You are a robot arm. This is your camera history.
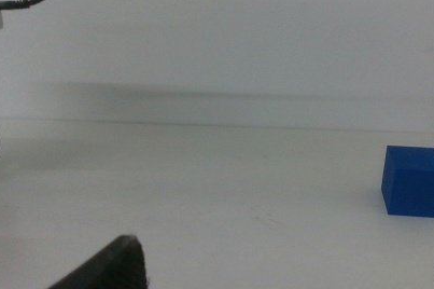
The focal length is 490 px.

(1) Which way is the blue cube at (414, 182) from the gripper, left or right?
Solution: Right, no doubt.
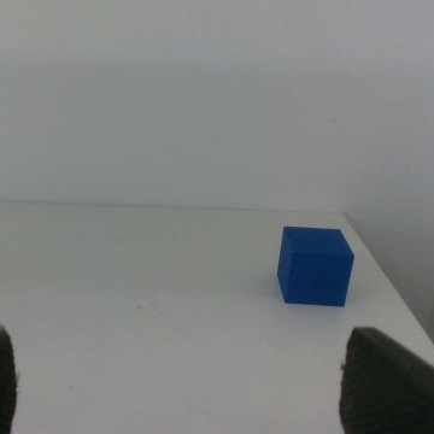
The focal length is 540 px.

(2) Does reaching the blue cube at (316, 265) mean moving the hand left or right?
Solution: Right, that's it.
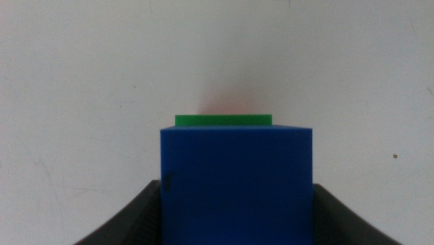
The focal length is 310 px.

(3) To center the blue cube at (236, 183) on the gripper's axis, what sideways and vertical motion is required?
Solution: Adjust 1 millimeter right and 16 millimeters up.
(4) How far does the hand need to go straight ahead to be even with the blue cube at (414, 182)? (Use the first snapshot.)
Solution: The blue cube at (414, 182): 325 millimeters.
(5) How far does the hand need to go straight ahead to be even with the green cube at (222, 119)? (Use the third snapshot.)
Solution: 136 millimeters along the approach axis.
